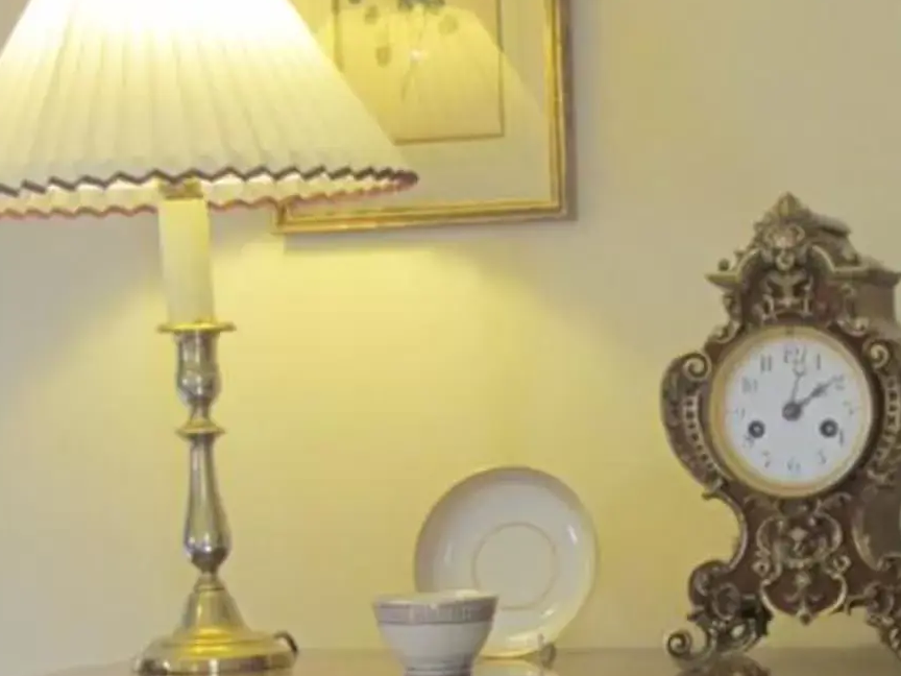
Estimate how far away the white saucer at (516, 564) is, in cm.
183.6
